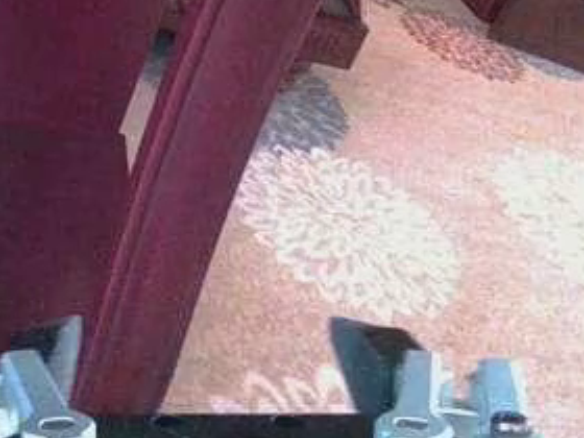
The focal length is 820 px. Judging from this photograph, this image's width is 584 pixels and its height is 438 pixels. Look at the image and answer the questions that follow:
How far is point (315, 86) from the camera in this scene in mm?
1435

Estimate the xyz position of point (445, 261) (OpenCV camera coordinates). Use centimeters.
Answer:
(20.9, 5.7, 118.9)

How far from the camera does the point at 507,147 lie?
5.123 ft

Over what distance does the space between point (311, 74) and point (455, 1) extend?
78.5 centimetres

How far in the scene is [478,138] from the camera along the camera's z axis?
5.035ft

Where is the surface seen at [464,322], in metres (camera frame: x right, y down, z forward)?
(0.215, 0.130, 1.102)

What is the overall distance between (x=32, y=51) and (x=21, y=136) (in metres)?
0.096

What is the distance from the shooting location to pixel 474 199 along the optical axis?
1.362 m

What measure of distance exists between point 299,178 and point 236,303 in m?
0.300

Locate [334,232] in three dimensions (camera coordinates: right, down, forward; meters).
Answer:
(0.054, 0.017, 1.130)

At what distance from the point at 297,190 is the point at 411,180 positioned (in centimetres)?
23.8

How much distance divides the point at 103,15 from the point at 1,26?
0.105m

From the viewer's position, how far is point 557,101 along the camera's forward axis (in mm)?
1840

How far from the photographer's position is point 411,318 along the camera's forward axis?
1061mm

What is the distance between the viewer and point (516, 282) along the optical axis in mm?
1227

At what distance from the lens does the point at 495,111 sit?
5.467 feet

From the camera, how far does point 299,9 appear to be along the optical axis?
19.00 inches
